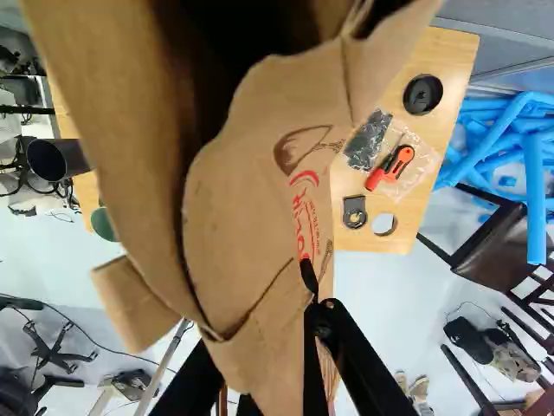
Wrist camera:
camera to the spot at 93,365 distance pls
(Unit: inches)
~73.4 in
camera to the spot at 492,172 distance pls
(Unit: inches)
~43.1 in
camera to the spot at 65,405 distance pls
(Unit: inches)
~80.4 in
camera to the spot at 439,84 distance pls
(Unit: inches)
~18.7 in
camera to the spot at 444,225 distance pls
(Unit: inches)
~52.9 in
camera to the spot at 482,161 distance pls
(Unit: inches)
~42.5 in
